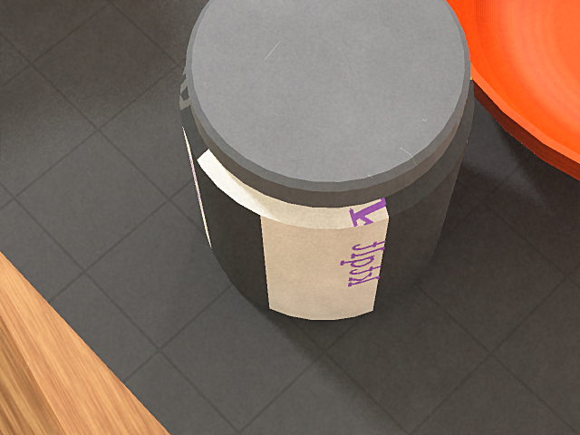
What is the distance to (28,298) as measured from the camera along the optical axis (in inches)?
15.94

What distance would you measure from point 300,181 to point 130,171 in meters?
0.14

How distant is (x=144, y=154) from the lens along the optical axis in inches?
16.80

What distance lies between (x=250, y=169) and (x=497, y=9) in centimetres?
17.9

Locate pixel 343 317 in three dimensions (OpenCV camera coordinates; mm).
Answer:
(19, 36, 392)

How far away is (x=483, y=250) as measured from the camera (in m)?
0.41

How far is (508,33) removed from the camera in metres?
0.44

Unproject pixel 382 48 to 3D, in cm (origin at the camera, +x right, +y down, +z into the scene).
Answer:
(2.7, -4.9, 31.5)

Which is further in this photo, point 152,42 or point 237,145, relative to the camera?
point 152,42

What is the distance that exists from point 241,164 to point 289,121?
0.060 ft

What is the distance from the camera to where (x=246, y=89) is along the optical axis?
1.019 ft

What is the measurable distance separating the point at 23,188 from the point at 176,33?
0.294 ft

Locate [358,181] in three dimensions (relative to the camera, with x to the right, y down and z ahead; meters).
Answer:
(0.019, -0.010, 0.299)

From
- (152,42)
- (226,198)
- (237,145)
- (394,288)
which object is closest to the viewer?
(237,145)

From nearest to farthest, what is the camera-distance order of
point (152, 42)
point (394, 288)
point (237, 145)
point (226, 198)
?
1. point (237, 145)
2. point (226, 198)
3. point (394, 288)
4. point (152, 42)

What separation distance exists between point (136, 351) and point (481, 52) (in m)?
0.17

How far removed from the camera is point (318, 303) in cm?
37.6

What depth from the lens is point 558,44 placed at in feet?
1.44

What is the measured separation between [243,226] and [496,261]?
118 millimetres

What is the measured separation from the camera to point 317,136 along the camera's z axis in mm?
304

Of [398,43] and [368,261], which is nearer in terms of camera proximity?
[398,43]

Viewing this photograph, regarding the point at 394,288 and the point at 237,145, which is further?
the point at 394,288

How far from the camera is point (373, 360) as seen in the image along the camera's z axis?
0.39 metres
